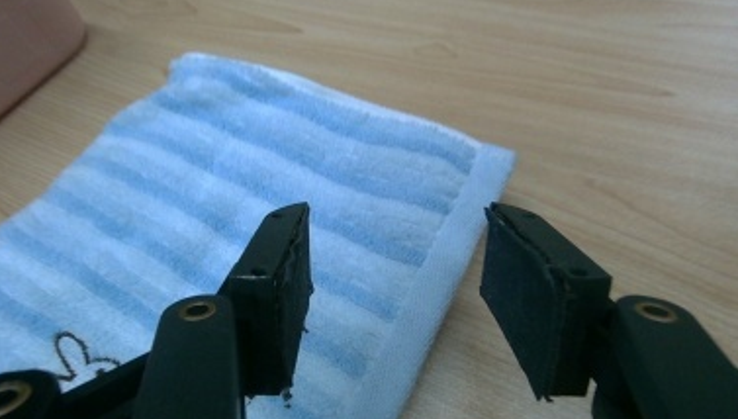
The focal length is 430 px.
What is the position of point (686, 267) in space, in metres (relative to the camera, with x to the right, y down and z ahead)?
(0.102, 0.019, 0.137)

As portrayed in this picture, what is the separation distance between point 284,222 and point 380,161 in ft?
0.215

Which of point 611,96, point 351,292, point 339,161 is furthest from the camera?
point 611,96

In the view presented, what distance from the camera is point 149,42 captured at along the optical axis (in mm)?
234

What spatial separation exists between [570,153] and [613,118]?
0.090ft

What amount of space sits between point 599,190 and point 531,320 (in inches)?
3.83

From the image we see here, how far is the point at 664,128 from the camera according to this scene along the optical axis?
169mm

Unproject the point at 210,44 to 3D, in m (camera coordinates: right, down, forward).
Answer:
(-0.086, -0.090, 0.228)

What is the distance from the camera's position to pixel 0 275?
136 mm

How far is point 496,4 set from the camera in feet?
0.729

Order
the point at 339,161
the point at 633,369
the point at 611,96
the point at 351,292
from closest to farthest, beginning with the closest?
1. the point at 633,369
2. the point at 351,292
3. the point at 339,161
4. the point at 611,96

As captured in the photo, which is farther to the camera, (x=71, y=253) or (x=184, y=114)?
(x=184, y=114)

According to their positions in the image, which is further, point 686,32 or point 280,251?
point 686,32

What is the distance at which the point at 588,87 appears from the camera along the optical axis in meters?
0.184

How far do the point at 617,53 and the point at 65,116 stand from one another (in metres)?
0.265

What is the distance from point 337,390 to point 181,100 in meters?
0.129

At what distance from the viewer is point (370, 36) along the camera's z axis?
21.8cm

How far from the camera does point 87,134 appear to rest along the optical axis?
0.198 m

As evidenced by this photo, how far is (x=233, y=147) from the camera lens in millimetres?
162

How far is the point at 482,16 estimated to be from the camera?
0.218 metres

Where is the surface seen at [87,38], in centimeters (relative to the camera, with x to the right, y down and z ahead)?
(-16.4, -10.0, 24.2)

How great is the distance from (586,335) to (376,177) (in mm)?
89
